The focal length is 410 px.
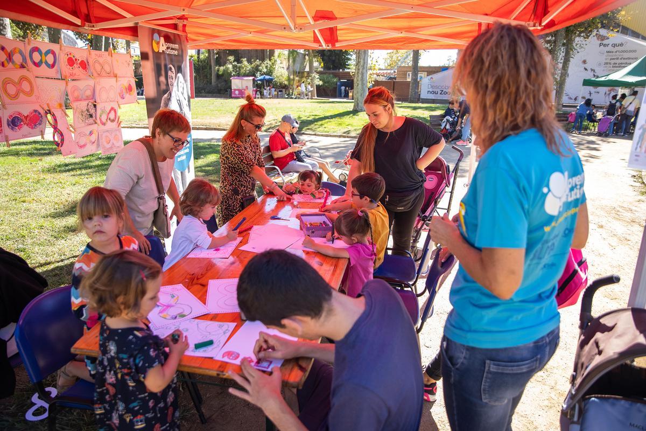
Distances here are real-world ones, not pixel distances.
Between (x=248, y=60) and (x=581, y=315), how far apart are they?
110 feet

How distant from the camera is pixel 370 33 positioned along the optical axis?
522 centimetres

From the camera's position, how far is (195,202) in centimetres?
268

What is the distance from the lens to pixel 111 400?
1656mm

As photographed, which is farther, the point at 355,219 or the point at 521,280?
the point at 355,219

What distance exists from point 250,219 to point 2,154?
29.3ft

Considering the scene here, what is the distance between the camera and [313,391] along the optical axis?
6.12 ft

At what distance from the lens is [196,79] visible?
104 ft

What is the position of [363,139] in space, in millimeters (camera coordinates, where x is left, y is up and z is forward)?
(-348, 648, 3553)

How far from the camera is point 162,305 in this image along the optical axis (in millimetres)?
1977

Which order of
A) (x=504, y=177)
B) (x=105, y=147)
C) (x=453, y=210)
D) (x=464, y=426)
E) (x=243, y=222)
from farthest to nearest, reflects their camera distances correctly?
(x=453, y=210) → (x=105, y=147) → (x=243, y=222) → (x=464, y=426) → (x=504, y=177)

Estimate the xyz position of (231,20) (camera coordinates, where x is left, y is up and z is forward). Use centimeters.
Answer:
(80, 170, 362)

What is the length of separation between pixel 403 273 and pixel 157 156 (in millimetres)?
2085

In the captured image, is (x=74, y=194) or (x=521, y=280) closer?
(x=521, y=280)

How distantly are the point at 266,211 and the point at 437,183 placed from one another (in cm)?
245

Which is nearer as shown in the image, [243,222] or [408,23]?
[243,222]

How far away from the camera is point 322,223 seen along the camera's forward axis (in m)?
2.96

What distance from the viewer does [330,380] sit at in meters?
1.87

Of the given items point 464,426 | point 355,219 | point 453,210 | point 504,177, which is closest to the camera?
point 504,177

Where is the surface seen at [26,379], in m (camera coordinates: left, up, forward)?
(2.04, -1.12, 2.85)

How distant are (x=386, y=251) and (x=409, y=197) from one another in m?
0.59

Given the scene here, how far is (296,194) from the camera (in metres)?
4.12

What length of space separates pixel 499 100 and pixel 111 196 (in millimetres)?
2014
